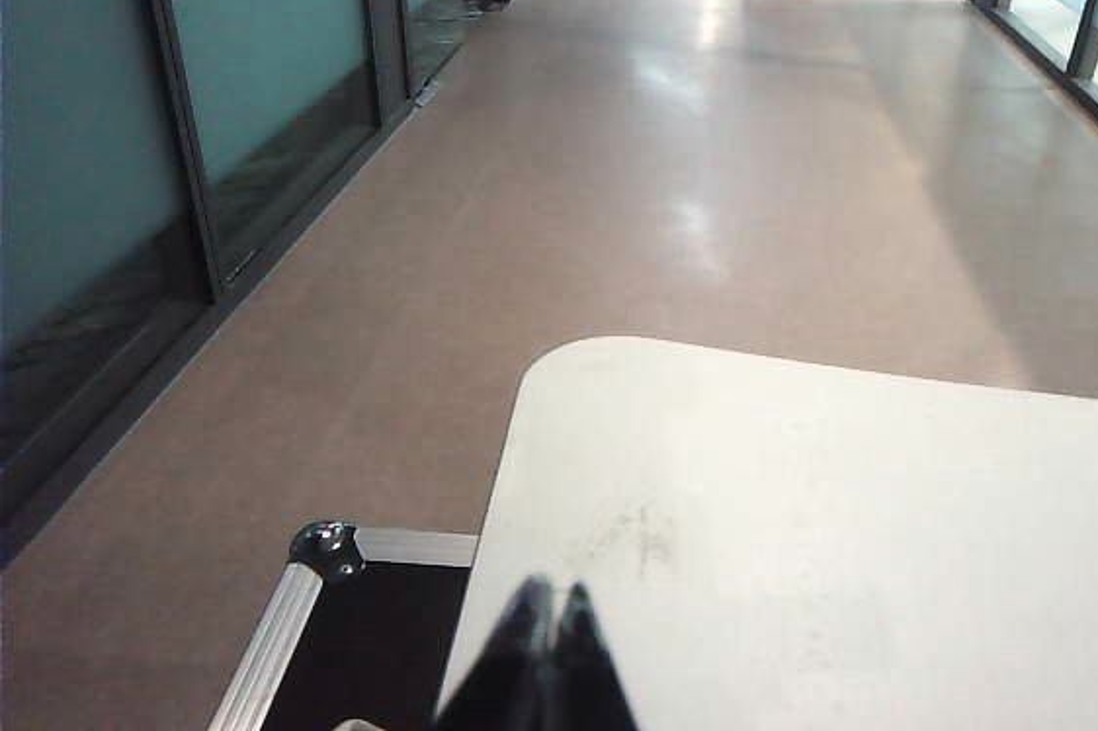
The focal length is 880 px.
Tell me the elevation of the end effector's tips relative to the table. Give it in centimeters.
15.4 centimeters

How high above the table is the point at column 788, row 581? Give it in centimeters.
0.0 centimeters

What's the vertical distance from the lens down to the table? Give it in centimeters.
23.2 centimeters

